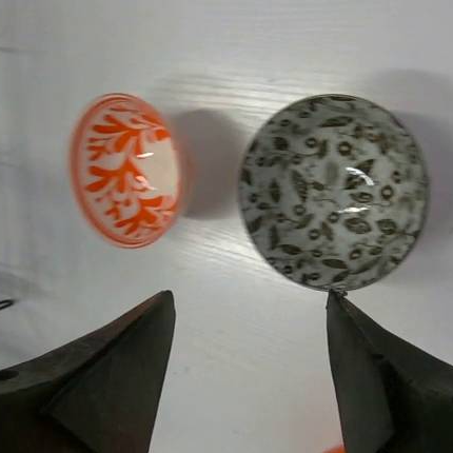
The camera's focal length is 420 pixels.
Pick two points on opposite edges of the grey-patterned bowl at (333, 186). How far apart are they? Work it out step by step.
Real size ~ 11.5 cm
Edges: (239, 192), (428, 192)
Apparent size = 428 - 239 = 189 px
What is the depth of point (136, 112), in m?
0.317
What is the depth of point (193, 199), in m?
0.356
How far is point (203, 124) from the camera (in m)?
0.336
